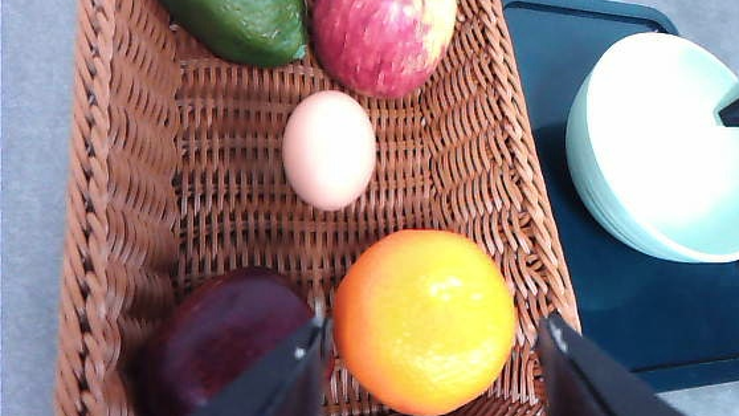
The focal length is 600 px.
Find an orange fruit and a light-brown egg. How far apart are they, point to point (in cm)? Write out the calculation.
Orange fruit: pixel (424, 322), depth ~ 23.5 cm
Light-brown egg: pixel (329, 150), depth ~ 27.0 cm
Difference in the image plane ~ 8.2 cm
Depth difference = 27.0 - 23.5 = 3.5 cm
Distance = sqrt(difference in the image plane**2 + depth difference**2) = sqrt(8.2**2 + 3.5**2) = 8.9 cm
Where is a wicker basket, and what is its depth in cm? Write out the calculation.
Pixel: (121, 138)
Edge pixels: (71, 177), (549, 204)
Size in the image = sqrt((549 - 71)**2 + (204 - 177)**2) = 479 px
Physical size ~ 19.7 cm
Distance = focal length * physical size / size in the image = 600 * 19.7 / 479 = 24.7 cm
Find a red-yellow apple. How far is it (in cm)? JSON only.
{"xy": [386, 12], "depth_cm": 27.7}
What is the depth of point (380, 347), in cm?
23.3
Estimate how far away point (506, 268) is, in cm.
28.8
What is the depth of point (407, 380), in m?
0.233
